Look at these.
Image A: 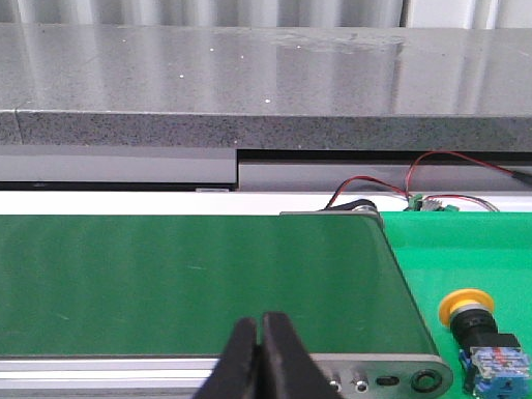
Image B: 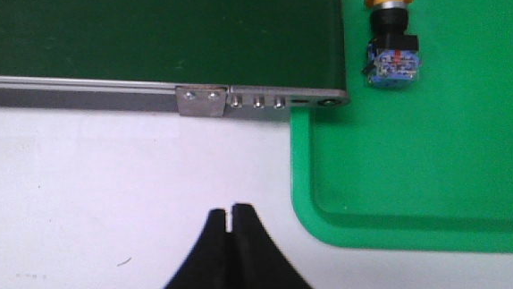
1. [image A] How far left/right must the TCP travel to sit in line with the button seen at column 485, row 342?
Right 14.0 centimeters
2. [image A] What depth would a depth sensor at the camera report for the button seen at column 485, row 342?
32.3 centimeters
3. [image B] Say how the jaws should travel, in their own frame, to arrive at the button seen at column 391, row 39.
Right 11.9 centimeters / up 1.1 centimeters / forward 23.8 centimeters
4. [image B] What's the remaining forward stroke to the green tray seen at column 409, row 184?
20.2 centimeters
